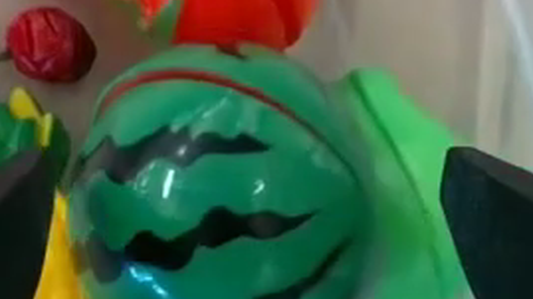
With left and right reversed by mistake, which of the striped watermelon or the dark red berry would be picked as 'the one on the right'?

The dark red berry.

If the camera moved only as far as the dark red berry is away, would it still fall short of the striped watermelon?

No.

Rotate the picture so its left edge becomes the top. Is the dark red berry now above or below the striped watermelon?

Above.

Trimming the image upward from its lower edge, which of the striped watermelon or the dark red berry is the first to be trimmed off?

The striped watermelon.

